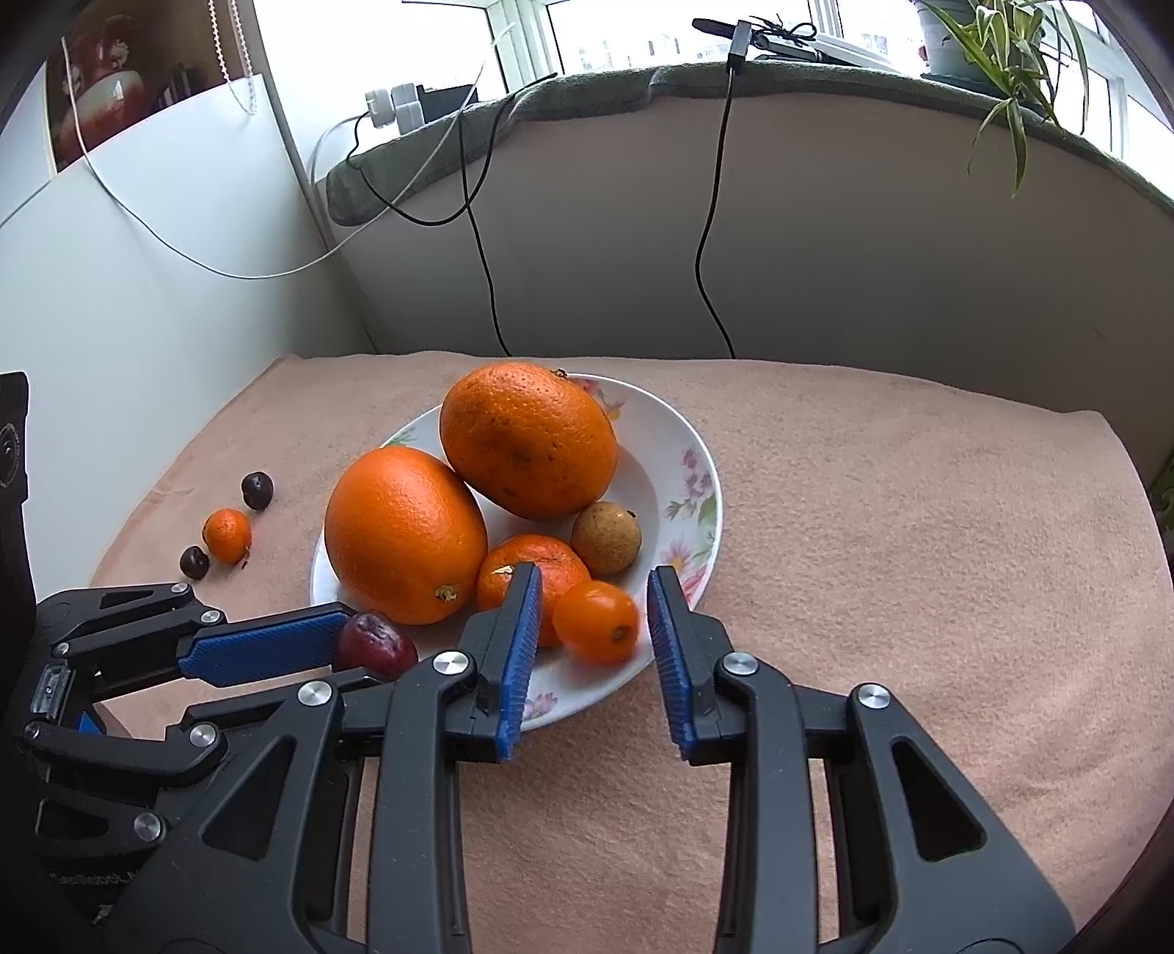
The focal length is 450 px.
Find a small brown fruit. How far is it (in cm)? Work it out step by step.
Pixel: (606, 538)
Endpoints: (587, 508), (630, 567)
Span in the image = √((630 − 587)² + (567 − 508)²) = 73 px
Real span ≈ 2.7 cm
Distance from the camera = focal length × real span ÷ span in the image = 450 × 2.7 ÷ 73 = 16.6 cm
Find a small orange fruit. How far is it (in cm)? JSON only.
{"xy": [596, 621], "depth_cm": 12.4}
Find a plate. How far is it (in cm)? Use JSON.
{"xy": [698, 470], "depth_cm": 17.2}
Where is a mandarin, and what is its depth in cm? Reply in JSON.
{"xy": [560, 570], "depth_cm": 15.0}
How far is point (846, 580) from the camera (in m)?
0.154
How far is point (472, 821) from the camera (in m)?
0.115
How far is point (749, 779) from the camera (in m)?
0.051
